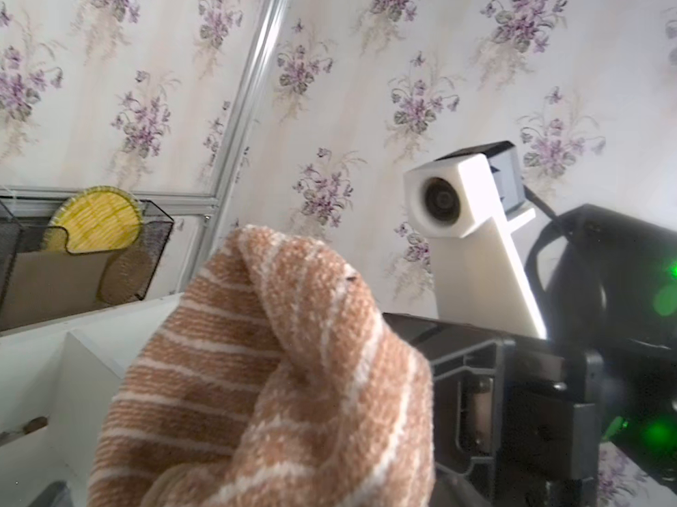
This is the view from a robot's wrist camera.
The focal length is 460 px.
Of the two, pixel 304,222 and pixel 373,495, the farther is pixel 304,222.
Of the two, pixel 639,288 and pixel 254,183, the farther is pixel 254,183.
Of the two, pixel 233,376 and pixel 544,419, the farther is pixel 544,419.
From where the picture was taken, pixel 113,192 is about 0.63m away.
